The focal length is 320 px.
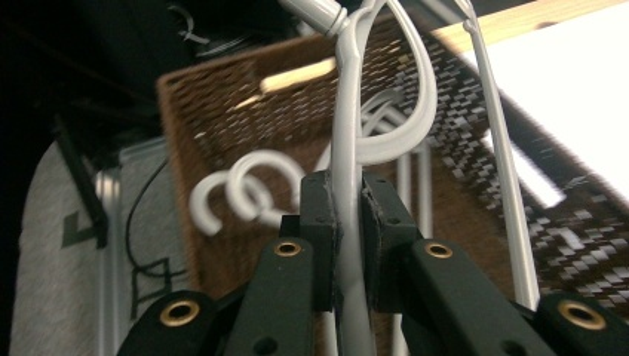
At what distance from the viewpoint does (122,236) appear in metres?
1.098

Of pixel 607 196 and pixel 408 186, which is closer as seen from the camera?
pixel 607 196

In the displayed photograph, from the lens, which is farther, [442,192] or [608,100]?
[608,100]

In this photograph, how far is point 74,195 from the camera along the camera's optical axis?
1.197 m

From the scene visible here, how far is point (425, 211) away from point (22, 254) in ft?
4.404

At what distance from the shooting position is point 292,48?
0.313m

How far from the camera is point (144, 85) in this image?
117.9 centimetres

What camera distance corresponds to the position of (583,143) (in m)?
0.378

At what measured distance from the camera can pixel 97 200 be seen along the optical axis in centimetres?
112.3

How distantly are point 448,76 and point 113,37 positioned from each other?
1.132 m

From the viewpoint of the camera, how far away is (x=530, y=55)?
1.570 ft

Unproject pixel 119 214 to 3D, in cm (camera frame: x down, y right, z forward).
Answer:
(13.0, -70.1, 114.9)

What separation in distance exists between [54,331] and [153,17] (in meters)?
1.037

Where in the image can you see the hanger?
(344, 126)

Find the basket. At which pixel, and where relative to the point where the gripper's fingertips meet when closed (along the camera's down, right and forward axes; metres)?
(223, 95), offset (-0.090, -0.101, 0.208)

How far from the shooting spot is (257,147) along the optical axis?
0.385m

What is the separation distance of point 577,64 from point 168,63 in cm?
121.8

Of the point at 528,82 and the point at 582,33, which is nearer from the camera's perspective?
the point at 528,82

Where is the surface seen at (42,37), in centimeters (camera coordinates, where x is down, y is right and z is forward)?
(-40.9, -79.3, 93.0)
